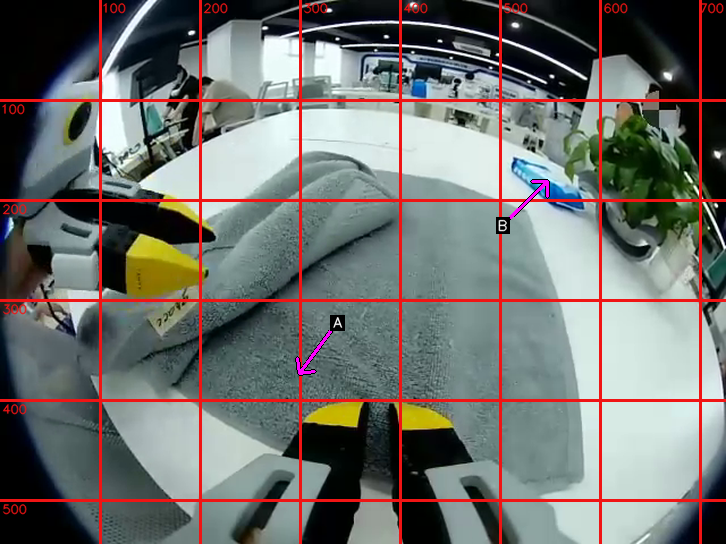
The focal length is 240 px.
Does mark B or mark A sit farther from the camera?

mark B

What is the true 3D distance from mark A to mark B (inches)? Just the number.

19.7

